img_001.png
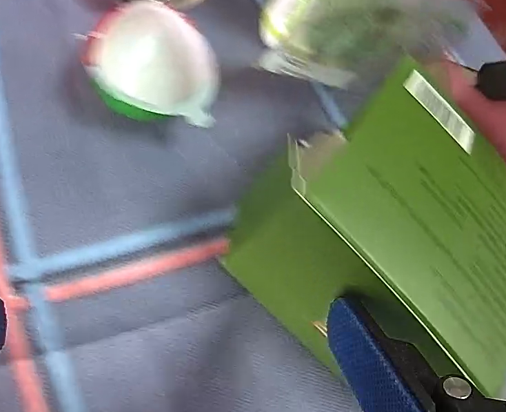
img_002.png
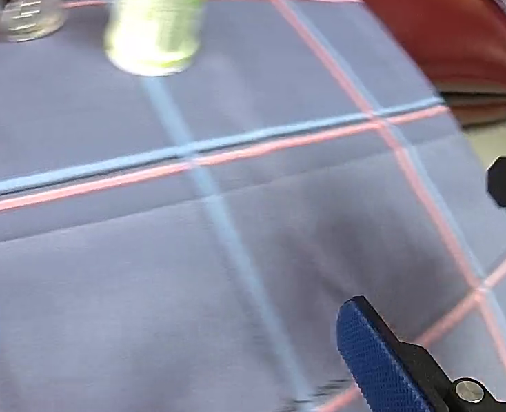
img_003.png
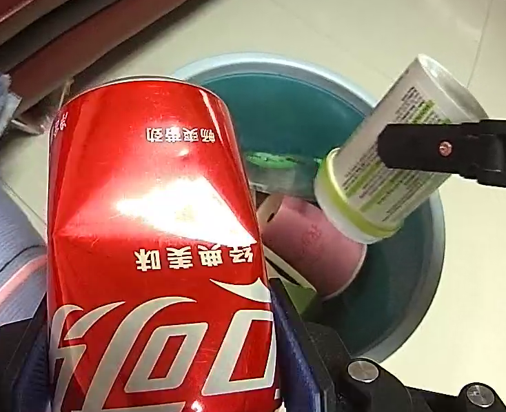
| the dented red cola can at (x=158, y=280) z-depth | 83mm |
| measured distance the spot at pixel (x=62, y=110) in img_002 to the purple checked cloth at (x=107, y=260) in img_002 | 96mm |
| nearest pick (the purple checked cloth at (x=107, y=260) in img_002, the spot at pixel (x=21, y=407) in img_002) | The spot at pixel (x=21, y=407) in img_002 |
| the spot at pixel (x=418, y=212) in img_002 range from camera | 283mm |
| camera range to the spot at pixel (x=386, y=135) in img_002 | 312mm |
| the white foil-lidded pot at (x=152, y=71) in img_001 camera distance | 162mm |
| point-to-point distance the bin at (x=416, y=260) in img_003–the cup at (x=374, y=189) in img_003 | 124mm |
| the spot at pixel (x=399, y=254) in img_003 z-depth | 315mm |
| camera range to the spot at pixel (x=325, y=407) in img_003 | 72mm |
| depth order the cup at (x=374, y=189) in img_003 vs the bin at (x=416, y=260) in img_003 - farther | The bin |
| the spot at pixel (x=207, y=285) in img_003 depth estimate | 86mm |
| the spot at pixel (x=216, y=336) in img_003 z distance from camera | 83mm |
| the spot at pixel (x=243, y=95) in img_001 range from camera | 205mm |
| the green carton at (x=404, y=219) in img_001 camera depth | 122mm |
